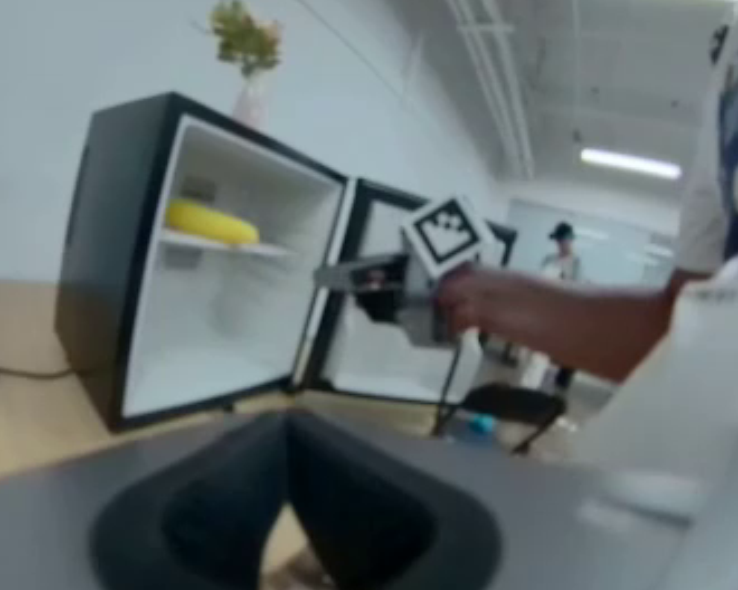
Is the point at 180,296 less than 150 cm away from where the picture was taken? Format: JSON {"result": true}
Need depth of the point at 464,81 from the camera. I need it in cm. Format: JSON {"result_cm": 320.6}
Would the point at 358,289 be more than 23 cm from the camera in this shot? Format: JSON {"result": true}
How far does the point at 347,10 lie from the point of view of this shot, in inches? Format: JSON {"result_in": 58.5}
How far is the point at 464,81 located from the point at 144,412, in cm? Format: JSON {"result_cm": 393.4}
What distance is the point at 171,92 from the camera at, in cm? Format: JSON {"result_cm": 29.9}
